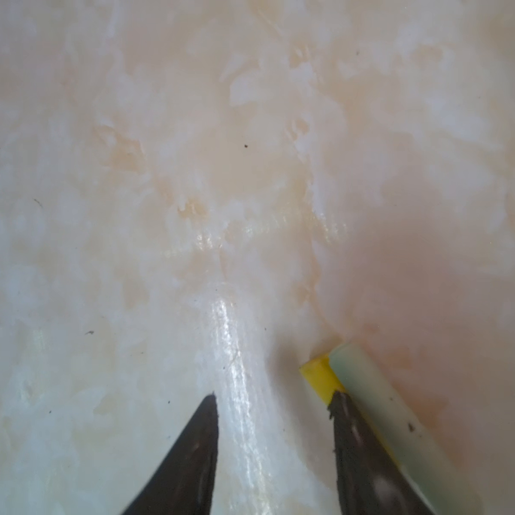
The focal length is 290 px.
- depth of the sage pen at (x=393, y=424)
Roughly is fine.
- 10cm
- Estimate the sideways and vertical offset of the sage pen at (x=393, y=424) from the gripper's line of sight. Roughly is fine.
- right: 4cm and down: 1cm
